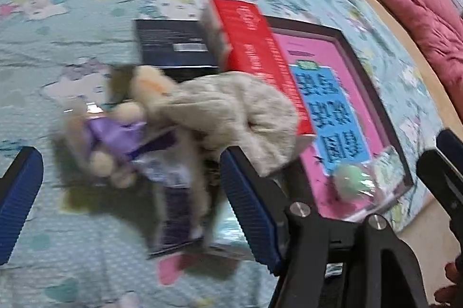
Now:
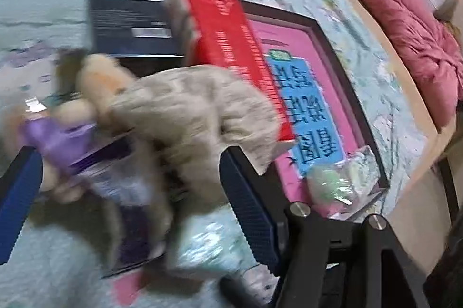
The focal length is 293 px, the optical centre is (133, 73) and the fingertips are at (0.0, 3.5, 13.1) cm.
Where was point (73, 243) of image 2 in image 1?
[124, 226]
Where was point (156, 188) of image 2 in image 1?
[197, 173]
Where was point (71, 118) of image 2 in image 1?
[126, 117]
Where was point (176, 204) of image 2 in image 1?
[213, 189]
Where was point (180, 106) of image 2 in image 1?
[214, 101]
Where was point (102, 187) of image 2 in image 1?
[152, 172]
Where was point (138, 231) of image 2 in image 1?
[181, 213]
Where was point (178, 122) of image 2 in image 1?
[213, 114]
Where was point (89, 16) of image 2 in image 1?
[135, 35]
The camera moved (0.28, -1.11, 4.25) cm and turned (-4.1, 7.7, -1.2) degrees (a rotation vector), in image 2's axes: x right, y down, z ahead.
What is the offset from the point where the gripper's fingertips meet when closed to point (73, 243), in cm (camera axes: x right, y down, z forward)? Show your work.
Match in image 1: (124, 226)
Lens distortion: too large to triangulate
Depth by eye ≈ 18.8 cm
Right of the camera ≈ -4.4 cm
Down from the camera ≈ 12.6 cm
From the fingertips = (right, down, depth) - fingertips = (-4.4, 12.6, 18.8) - (0.0, 3.5, 13.1) = (-4.4, 9.1, 5.7) cm
Would the fingertips close on that exact spot? no
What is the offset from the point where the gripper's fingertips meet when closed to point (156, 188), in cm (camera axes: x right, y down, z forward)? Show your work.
Match in image 1: (197, 173)
Lens distortion: small
Without the rotation = (197, 173) rotated by (4.1, -7.7, 1.2) degrees = (154, 149)
Shift in y = 149 - 188 = -39 px
Pixels from centre = 149 - 73 = 76 px
Depth = (focal length × move down - pixels from centre × move ahead) / shift = (293 × (-1.11) - 76 × 4.25) / (-39) = (-325.23 - 323) / (-39) = -648.23 / (-39) = 16.6 cm
Right of the camera ≈ 1.4 cm
Down from the camera ≈ 6.9 cm
From the fingertips = (right, down, depth) - fingertips = (1.4, 6.9, 16.6) - (0.0, 3.5, 13.1) = (1.4, 3.4, 3.5) cm
Would the fingertips close on that exact spot? no
